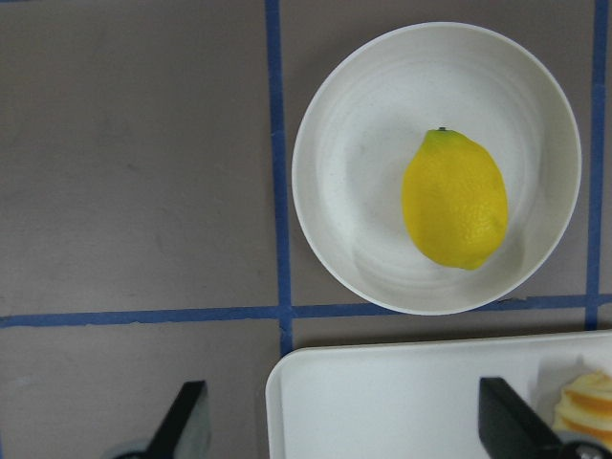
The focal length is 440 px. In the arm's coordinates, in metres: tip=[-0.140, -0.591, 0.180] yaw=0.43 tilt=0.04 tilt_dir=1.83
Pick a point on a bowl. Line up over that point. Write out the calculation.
Bowl: at (457, 76)
Going straight down, the gripper lands at: (322, 287)
Error right in the picture ~ 0.098 m
Error up in the picture ~ 0.152 m
Picture right, in the arm's axes = (cos(yaw), sin(yaw)) = (cos(0.43), sin(0.43)) = (0.909, 0.417)
Picture up, in the arm's axes = (-sin(yaw), cos(yaw)) = (-0.417, 0.909)
Move = error right * picture right + error up * picture up = 0.098 * (0.909, 0.417) + 0.152 * (-0.417, 0.909) = (0.026, 0.179) m
Target = tip + move = (-0.140, -0.591) + (0.026, 0.179) = (-0.114, -0.412) m
Distance to move = sqrt(0.026**2 + 0.179**2) = 0.181 m
Already lined up (within 0.02 m)? 0.181 >= 0.02, so no
